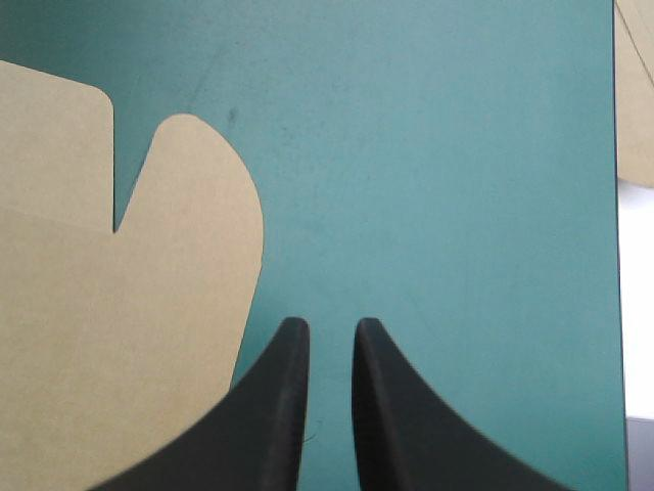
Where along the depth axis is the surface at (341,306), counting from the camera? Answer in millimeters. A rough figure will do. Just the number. 359
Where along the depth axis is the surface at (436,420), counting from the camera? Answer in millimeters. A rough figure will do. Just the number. 77
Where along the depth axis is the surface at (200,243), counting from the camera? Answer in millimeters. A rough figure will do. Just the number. 351
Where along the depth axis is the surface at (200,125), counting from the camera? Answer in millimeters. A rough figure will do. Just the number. 369
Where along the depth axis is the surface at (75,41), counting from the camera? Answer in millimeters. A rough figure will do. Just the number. 367
